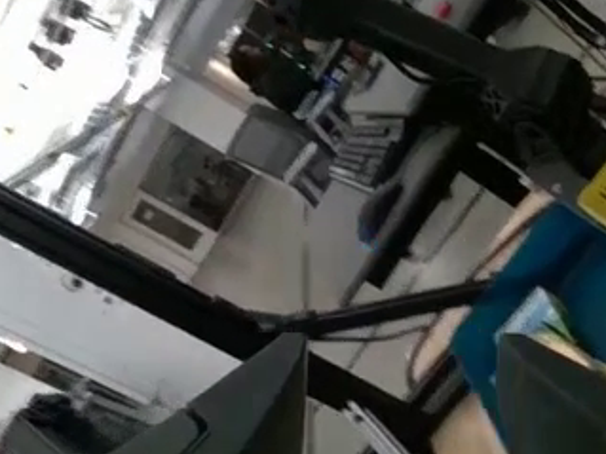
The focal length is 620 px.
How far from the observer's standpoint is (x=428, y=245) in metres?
2.990

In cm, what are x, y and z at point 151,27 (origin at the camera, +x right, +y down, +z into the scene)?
(-111.1, -146.9, 468.5)

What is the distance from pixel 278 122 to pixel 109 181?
1770mm

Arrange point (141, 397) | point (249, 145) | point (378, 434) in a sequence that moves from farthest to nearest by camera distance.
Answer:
point (141, 397) → point (249, 145) → point (378, 434)

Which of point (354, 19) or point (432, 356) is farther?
point (432, 356)

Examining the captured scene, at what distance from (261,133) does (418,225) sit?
2616mm

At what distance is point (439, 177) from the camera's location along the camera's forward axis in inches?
39.88

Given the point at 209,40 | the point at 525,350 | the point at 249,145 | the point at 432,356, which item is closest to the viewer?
the point at 525,350

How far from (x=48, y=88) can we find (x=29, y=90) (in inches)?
4.96

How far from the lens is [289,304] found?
4.858 metres

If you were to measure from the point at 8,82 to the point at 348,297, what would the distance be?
4162mm

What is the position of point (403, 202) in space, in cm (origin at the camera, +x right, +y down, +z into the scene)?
(16.9, -4.0, 102.0)

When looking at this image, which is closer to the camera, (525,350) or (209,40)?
(525,350)

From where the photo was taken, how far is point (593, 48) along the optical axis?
4.748ft

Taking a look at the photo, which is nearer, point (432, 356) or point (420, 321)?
point (432, 356)

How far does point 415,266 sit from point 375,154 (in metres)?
1.877

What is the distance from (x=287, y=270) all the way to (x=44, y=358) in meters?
1.830

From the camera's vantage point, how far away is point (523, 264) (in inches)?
24.57

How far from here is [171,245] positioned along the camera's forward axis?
4847 mm

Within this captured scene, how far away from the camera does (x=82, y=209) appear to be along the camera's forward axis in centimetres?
472.5

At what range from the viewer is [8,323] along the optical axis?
4.068 meters

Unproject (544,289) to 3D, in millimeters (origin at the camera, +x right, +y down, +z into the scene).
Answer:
(242, 63, 599)

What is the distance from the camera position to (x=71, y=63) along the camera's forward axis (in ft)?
15.123
